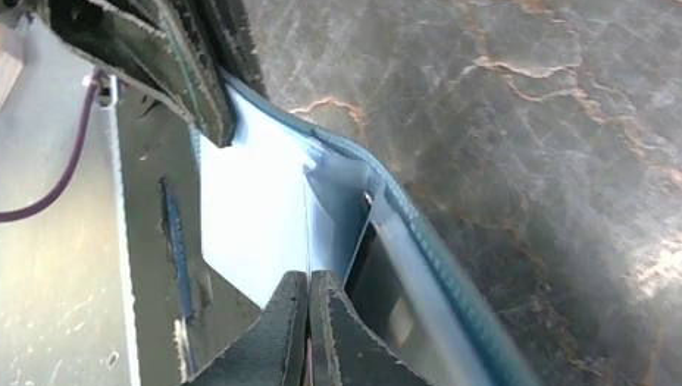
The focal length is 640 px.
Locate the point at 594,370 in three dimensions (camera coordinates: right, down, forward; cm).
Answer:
(7.2, 5.1, 18.1)

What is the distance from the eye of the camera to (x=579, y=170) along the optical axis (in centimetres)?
19.9

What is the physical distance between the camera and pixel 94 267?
0.44m

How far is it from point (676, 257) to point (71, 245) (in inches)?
16.94

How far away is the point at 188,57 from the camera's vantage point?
0.614ft

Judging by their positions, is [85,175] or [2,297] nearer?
[85,175]

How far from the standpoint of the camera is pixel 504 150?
0.726 ft

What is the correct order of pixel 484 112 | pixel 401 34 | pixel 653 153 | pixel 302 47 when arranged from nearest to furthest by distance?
pixel 653 153 → pixel 484 112 → pixel 401 34 → pixel 302 47

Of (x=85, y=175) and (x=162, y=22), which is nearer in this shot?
(x=162, y=22)

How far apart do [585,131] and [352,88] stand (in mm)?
115

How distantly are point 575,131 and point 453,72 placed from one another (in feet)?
0.19

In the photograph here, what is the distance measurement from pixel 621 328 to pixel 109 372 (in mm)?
315

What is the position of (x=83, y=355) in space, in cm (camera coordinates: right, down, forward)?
(-17.6, 11.1, 42.2)

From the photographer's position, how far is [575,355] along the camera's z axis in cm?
18.6

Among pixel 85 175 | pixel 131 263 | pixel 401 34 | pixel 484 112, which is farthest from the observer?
pixel 85 175

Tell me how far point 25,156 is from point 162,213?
13.09 inches

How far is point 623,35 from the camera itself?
7.85 inches

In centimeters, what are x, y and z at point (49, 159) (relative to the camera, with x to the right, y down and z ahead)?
(-26.7, -3.1, 56.9)

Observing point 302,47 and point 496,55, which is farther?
point 302,47

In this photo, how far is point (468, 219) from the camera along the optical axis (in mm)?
225

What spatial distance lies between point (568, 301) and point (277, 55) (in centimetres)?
20.9

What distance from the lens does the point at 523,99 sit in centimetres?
22.0

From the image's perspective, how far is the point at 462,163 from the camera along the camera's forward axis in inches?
9.18
